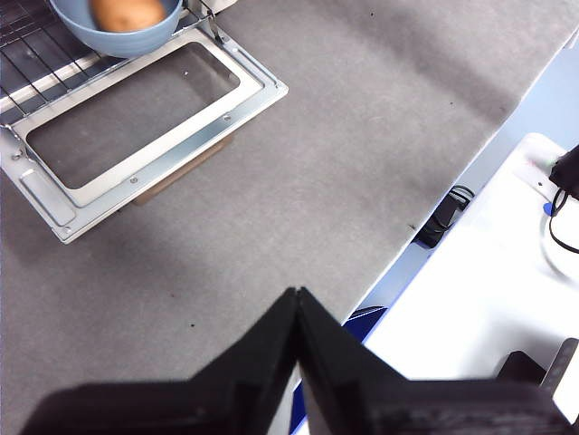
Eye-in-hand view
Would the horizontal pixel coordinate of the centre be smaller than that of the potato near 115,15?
no
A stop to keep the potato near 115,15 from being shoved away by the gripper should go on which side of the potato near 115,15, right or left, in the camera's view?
left
